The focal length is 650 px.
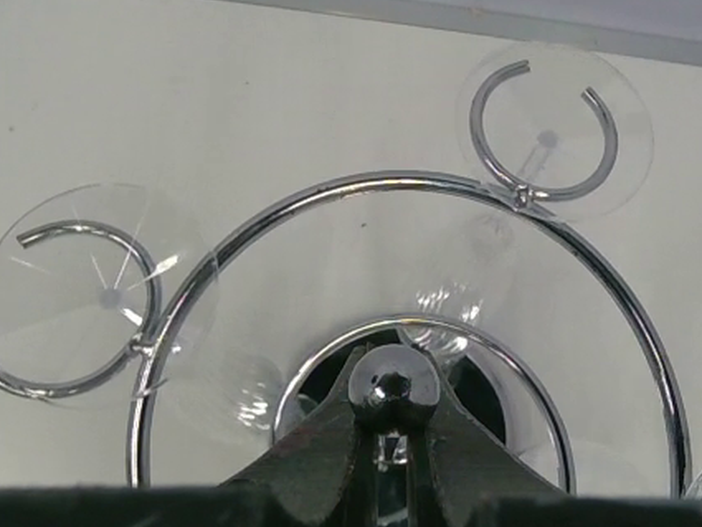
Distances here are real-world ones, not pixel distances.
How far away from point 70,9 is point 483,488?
0.509m

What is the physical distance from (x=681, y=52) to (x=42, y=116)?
0.470m

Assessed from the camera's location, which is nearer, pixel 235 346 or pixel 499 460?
pixel 499 460

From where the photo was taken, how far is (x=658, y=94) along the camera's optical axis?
46.0 cm

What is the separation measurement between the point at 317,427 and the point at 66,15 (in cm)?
47.8

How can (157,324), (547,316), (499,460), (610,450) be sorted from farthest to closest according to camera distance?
(547,316) > (610,450) > (157,324) > (499,460)

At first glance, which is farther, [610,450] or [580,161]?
[580,161]

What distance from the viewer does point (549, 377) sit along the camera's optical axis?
1.300 feet

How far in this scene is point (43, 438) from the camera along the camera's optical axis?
0.390m

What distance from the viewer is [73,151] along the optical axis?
0.449m

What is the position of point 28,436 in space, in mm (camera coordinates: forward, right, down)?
(390, -186, 101)

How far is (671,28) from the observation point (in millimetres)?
486

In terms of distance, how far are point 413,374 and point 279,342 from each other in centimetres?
29.0

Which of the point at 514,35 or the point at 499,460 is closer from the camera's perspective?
the point at 499,460

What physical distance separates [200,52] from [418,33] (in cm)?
15.7

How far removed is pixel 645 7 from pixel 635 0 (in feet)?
0.035

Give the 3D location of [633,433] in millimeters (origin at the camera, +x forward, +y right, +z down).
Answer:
(384, 175, 106)

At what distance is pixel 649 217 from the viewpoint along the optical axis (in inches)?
16.92

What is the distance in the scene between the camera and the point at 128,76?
1.532ft

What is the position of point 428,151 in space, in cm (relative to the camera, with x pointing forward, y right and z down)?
(44.7, 5.4, -7.8)

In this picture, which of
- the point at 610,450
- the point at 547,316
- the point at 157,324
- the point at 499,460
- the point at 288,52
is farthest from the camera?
the point at 288,52

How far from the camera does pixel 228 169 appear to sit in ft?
1.456

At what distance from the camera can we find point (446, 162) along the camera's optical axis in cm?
44.4
